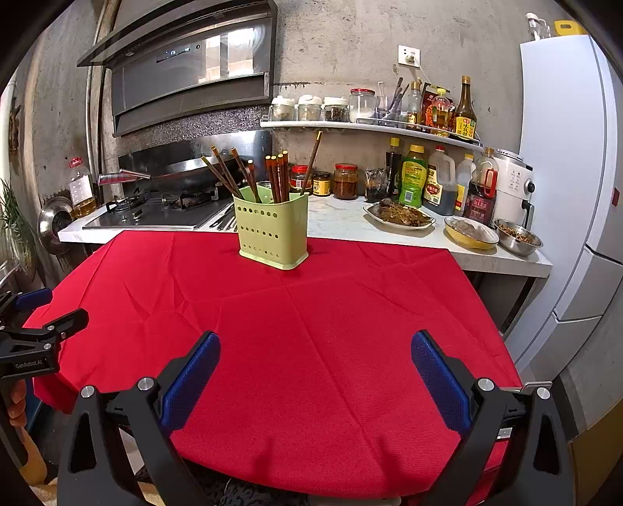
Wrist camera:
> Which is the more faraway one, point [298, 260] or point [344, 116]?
point [344, 116]
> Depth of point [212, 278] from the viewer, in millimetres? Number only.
430
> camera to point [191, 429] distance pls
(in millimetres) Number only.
192
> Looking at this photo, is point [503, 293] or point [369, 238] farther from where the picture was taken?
point [503, 293]
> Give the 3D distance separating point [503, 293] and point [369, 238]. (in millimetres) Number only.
650
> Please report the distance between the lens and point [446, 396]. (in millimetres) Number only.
70
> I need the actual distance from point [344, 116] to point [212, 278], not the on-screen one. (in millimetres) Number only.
675
